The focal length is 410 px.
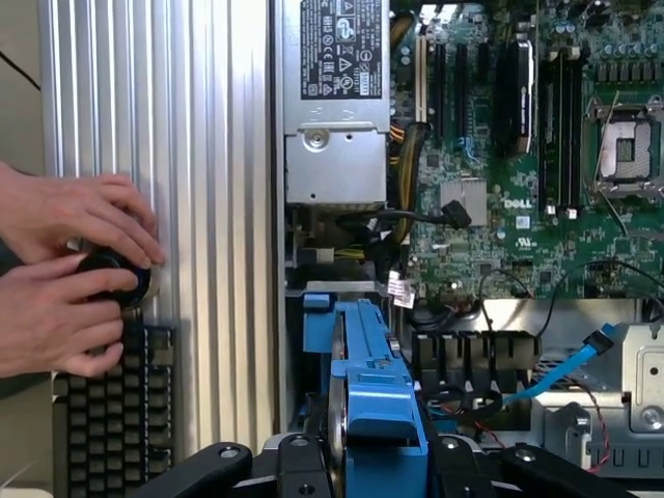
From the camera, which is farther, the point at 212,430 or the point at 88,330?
the point at 212,430

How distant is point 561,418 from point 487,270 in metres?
0.150

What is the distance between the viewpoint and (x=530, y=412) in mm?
323

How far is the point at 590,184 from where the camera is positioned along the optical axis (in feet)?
1.284

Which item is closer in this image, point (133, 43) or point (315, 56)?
point (315, 56)

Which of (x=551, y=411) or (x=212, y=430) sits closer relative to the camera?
(x=551, y=411)

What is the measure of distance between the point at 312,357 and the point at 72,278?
225mm

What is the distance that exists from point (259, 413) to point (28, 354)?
0.221 metres

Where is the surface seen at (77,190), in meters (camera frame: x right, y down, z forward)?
(-0.234, -0.059, 0.373)

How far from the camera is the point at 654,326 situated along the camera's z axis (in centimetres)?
31.6

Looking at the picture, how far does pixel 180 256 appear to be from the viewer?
435 millimetres

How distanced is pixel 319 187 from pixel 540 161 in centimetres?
25.3

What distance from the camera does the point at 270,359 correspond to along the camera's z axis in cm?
43.6

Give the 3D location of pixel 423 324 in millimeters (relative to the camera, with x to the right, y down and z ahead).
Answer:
(89, 68, 393)

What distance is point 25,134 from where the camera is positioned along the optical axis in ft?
1.764

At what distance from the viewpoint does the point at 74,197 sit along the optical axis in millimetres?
365

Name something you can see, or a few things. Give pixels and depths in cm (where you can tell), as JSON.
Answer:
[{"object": "blue carrier", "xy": [371, 389]}, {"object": "blue cable", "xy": [570, 369]}, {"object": "keyboard", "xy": [115, 414], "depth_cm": 40.9}]

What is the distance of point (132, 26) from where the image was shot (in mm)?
426
